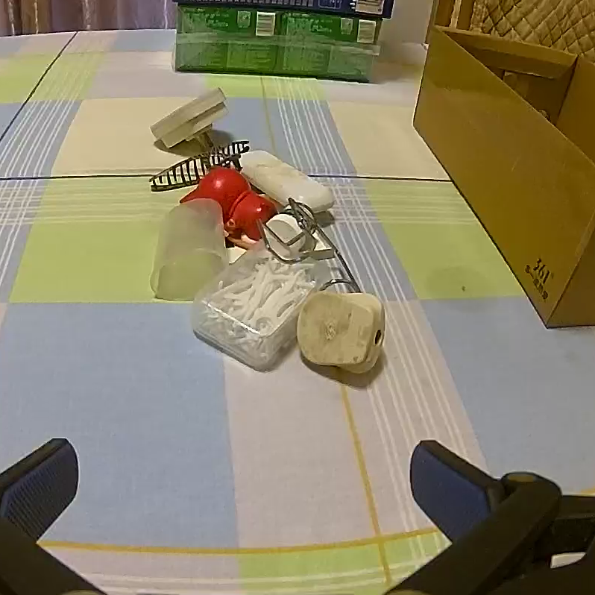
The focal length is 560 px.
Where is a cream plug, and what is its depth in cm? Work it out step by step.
Pixel: (339, 332)
Edge pixels: (331, 368), (350, 290)
Span in pixels = √((350 − 331)² + (368 − 290)²) = 80 px
True span ≈ 4.7 cm
Distance = focal length × true span / span in pixels = 560 × 4.7 / 80 = 32.9 cm
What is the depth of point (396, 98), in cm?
67.4
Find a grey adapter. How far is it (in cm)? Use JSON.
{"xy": [190, 119], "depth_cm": 48.9}
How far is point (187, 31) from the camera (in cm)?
63.6
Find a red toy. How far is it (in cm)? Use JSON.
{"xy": [233, 200], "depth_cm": 41.8}
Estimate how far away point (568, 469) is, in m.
0.29
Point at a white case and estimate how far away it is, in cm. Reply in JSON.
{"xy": [287, 179], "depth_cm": 46.1}
